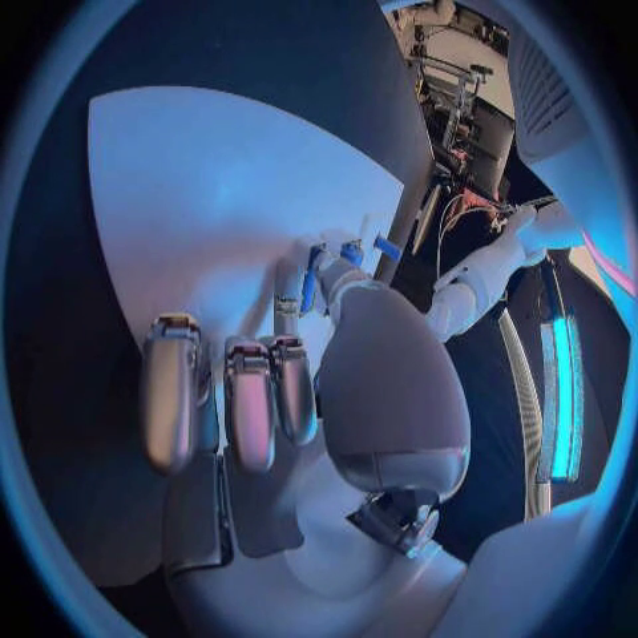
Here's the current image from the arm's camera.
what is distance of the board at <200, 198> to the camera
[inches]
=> Roughly 2.4 inches.
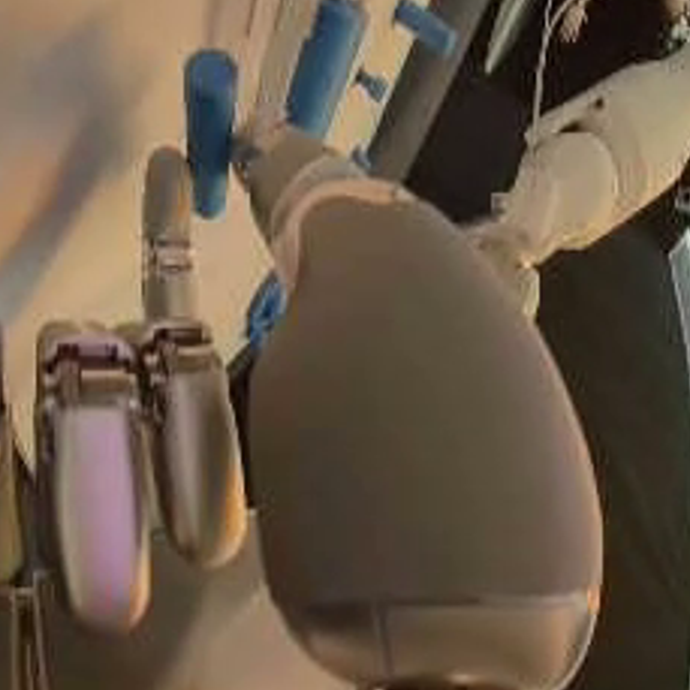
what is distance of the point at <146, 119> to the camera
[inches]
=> Roughly 4.7 inches.
